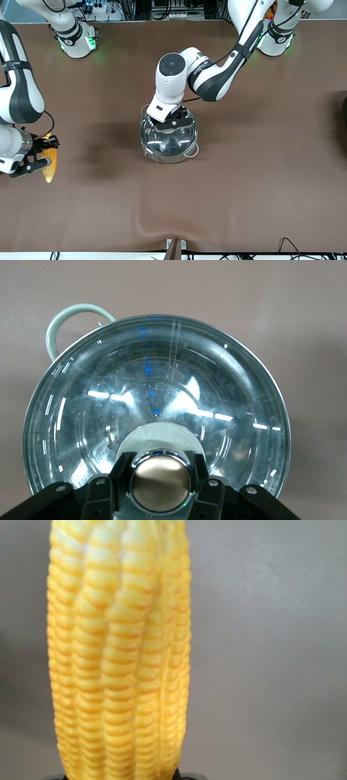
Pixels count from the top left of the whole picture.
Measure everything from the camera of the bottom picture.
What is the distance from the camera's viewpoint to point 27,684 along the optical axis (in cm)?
35.6

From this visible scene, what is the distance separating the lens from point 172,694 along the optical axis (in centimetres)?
9.9

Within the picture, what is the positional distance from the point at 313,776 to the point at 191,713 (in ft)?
0.593

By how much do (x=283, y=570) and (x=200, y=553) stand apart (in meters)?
0.088

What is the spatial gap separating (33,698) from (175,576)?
0.341 metres

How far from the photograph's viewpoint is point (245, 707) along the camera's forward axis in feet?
1.197

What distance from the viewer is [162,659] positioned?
0.297ft

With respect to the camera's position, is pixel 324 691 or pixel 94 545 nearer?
pixel 94 545

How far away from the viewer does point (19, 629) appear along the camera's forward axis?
0.335 m

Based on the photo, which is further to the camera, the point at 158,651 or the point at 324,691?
the point at 324,691

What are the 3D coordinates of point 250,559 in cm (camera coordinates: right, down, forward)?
(8.0, -9.3, 31.5)

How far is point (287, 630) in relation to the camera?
33.7 centimetres

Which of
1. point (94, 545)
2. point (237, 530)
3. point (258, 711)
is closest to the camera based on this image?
point (94, 545)

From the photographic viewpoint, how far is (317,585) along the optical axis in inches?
12.73

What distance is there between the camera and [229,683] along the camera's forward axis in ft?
1.167

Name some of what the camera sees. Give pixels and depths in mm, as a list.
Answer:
- corn [121, 658]: 85 mm

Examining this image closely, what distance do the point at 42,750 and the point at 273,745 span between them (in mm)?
302

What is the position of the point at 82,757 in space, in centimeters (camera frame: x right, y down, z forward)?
(-3.2, 3.8, 10.1)
